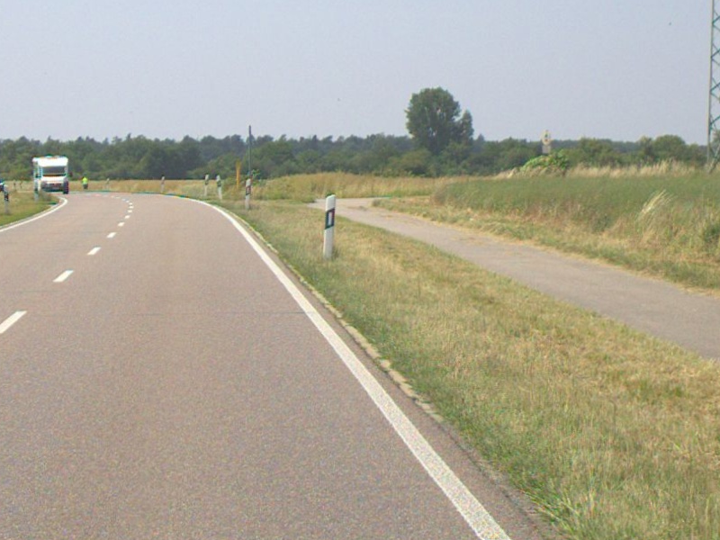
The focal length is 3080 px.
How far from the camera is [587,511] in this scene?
13.0 meters

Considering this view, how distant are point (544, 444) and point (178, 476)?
209 cm

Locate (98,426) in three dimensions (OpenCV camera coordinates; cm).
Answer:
(-151, 90, 1783)

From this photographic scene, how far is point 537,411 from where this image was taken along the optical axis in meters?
17.7

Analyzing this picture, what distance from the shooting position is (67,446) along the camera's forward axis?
54.1ft

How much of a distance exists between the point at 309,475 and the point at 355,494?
0.87 meters

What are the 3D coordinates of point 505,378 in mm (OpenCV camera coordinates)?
(959, 715, 20484)

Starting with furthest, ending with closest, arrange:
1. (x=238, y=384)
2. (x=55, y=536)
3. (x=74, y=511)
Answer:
(x=238, y=384)
(x=74, y=511)
(x=55, y=536)

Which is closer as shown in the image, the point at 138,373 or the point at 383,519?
the point at 383,519

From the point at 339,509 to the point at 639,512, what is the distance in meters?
1.47

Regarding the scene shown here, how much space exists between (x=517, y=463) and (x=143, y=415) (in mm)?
3608

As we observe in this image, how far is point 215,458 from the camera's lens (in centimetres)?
1584

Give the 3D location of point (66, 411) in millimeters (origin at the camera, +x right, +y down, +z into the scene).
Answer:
(-1790, 859, 18750)

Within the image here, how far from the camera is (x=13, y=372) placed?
73.1ft

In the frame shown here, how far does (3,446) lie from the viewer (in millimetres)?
16567

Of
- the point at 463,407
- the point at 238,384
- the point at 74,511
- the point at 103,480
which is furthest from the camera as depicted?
the point at 238,384

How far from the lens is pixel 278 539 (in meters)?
12.6

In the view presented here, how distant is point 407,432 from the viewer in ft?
57.1

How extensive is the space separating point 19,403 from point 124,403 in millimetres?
678

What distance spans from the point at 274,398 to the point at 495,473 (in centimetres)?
468

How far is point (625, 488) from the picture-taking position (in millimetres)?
13688

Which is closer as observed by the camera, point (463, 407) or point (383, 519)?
point (383, 519)

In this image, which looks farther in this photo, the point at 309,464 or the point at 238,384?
the point at 238,384
